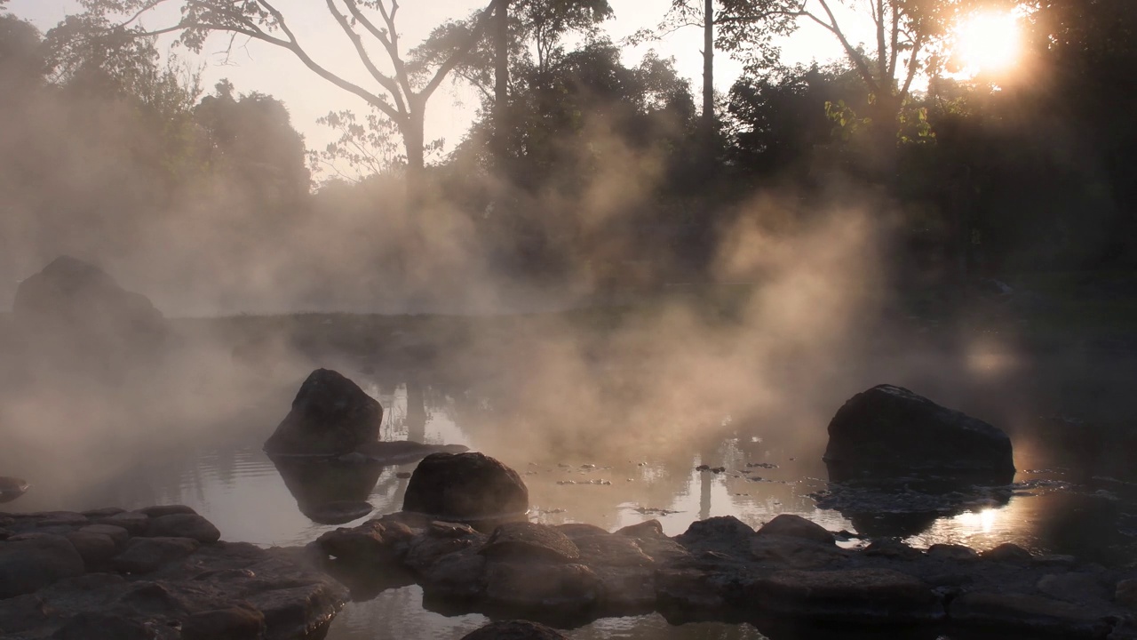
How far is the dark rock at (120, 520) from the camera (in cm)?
635.5
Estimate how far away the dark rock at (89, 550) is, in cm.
581.6
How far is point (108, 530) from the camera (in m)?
6.027
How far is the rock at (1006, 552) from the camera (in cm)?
602.7
